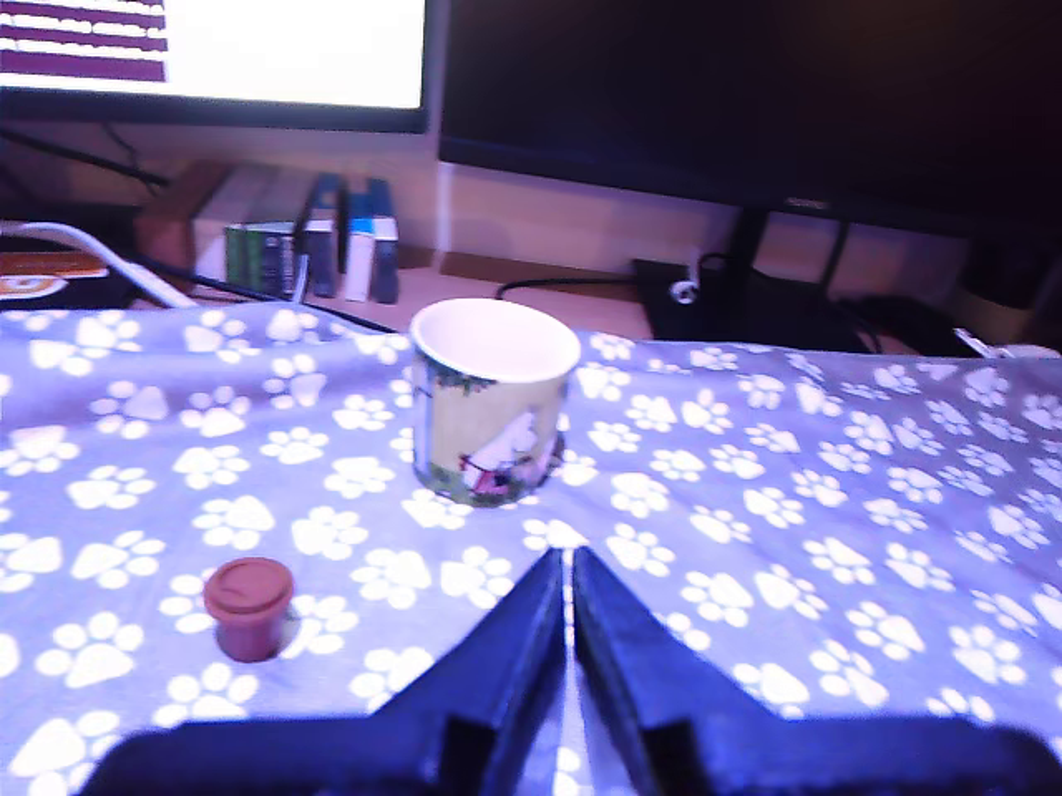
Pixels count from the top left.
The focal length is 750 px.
(1) If you could just squeeze the reddish-brown round coffee capsule at (249,592) through an opening, would the printed ceramic coffee cup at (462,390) make it through that same opening? Answer in JSON.
Solution: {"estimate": "no"}
(2) To slide the reddish-brown round coffee capsule at (249,592) to the nearest side edge of the photo, which way should it move, left or right? Answer in JSON.
Solution: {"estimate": "left"}
(3) Moving rightward in the image from the reddish-brown round coffee capsule at (249,592), is the gripper heading away from or toward the printed ceramic coffee cup? Answer in JSON.
Solution: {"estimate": "toward"}
(4) Would the reddish-brown round coffee capsule at (249,592) fit inside a box that only just holds the printed ceramic coffee cup? Answer in JSON.
Solution: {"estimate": "yes"}
(5) If a printer prints this photo starting from its bottom edge, which of the reddish-brown round coffee capsule at (249,592) or the printed ceramic coffee cup gets printed first? Answer in JSON.
Solution: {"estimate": "the reddish-brown round coffee capsule"}
